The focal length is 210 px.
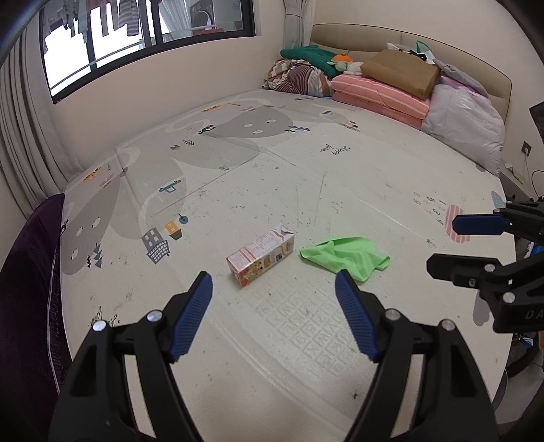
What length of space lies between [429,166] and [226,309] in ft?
2.565

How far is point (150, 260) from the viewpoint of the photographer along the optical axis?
376 millimetres

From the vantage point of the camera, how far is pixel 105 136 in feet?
2.806

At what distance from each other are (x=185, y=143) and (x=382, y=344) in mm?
896

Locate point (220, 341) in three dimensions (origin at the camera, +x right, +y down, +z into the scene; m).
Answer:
(-0.082, 0.187, 0.276)

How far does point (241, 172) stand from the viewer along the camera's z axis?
22.57 inches

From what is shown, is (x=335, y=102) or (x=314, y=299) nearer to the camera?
(x=314, y=299)

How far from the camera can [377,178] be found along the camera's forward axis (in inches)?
21.17

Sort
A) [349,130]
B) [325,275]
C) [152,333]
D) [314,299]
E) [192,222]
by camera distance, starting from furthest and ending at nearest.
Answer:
[349,130], [192,222], [325,275], [314,299], [152,333]

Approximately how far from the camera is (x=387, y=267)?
0.351m

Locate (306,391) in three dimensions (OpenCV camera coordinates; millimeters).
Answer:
(47, 242, 220)

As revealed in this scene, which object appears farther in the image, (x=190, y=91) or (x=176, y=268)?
(x=190, y=91)

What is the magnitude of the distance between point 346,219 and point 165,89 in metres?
1.278

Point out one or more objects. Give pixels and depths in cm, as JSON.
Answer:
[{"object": "crumpled green cloth", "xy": [345, 258], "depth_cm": 36.7}, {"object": "play mat", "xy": [306, 340], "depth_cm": 27.8}, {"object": "small carton", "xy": [261, 257], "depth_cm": 32.9}]

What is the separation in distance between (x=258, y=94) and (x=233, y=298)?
1.389 meters

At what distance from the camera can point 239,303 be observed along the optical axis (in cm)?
32.4

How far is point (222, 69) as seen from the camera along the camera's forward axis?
1143mm

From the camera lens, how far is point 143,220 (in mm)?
447
